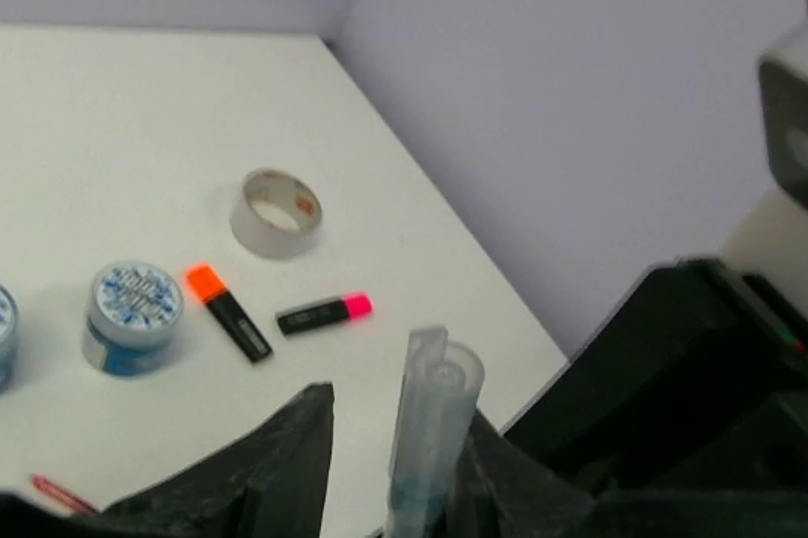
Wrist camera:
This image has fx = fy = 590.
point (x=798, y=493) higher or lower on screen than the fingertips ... lower
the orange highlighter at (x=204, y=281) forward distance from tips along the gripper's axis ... 11.7 in
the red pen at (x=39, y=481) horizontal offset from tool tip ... 9.6 in left
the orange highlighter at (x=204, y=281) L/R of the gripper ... left
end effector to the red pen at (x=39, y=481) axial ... 3.6 in
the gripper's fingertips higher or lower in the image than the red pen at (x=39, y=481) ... higher
